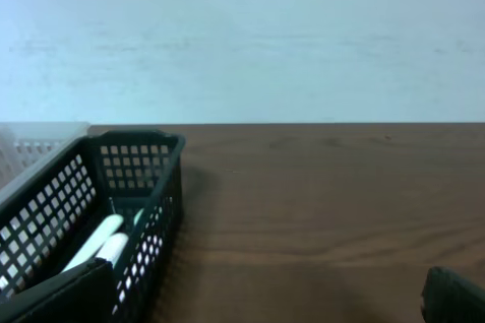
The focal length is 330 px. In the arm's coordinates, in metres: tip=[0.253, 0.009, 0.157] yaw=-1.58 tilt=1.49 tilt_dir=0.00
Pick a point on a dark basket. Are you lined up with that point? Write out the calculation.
Dark basket: pixel (114, 174)
Where the gripper would land if lowered vertically: below the image
Error right in the image ≈ -0.195 m
Error up in the image ≈ 0.276 m
Image right, in the arm's axes = (cos(yaw), sin(yaw)) = (cos(-1.58), sin(-1.58)) = (-0.009, -1.000)
Image up, in the arm's axes = (-sin(yaw), cos(yaw)) = (1.000, -0.009)
Move = error right * image right + error up * image up = -0.195 * (-0.009, -1.000) + 0.276 * (1.000, -0.009) = (0.278, 0.193) m
Target = tip + move = (0.253, 0.009) + (0.278, 0.193) = (0.531, 0.202) m
Length of the move = sqrt(0.278^2 + 0.193^2) = 0.338 m
Lined up (within 0.02 m)? 0.338 >= 0.02, so no
